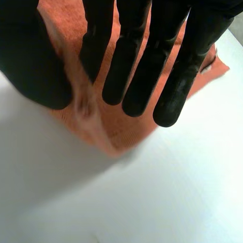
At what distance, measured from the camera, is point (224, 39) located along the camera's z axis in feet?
1.79

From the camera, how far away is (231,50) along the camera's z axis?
1.741 feet

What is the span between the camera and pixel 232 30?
602mm

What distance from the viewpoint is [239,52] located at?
21.98 inches

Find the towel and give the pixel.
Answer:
(119,122)
